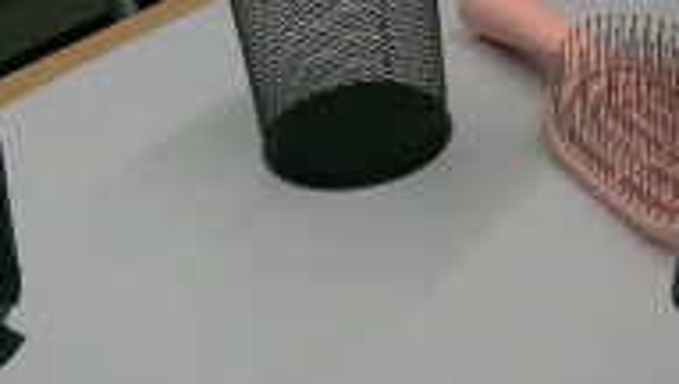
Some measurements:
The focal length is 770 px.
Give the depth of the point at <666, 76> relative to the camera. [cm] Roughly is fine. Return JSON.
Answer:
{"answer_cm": 31}
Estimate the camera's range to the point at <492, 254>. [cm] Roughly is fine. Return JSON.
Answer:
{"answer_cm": 26}
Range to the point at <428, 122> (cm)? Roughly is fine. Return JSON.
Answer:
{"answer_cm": 31}
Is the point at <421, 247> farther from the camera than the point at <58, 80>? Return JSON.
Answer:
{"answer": false}
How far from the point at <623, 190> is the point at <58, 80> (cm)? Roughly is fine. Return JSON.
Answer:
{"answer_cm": 34}
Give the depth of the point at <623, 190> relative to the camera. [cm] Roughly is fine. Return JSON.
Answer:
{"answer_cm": 27}
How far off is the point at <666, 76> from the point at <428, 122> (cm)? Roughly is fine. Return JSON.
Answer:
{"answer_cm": 9}
